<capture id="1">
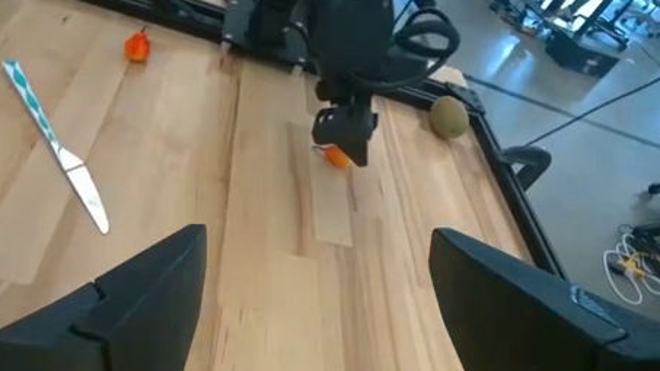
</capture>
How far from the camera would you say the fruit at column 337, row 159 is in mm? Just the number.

569

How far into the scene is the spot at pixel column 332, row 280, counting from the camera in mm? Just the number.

455

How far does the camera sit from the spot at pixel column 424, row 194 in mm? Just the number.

611

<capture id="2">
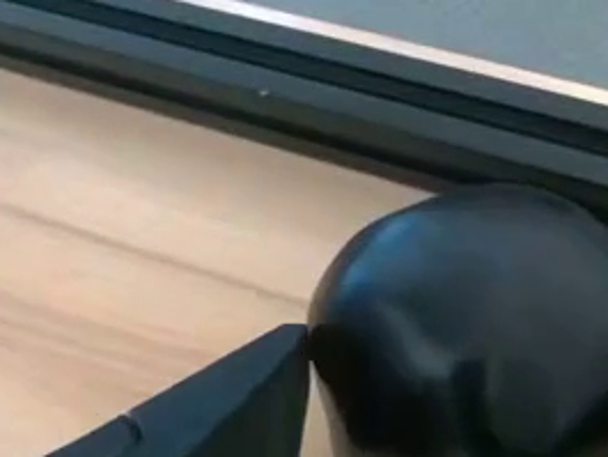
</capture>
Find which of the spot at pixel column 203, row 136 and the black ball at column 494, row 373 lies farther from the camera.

spot at pixel column 203, row 136

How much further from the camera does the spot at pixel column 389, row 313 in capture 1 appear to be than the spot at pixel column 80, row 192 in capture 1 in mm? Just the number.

63

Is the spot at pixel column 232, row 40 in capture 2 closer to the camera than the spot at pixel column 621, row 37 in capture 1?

Yes.

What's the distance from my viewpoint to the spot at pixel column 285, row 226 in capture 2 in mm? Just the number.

169

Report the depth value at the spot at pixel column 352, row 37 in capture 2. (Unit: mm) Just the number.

177

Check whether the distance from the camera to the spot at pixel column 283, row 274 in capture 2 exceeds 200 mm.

No.

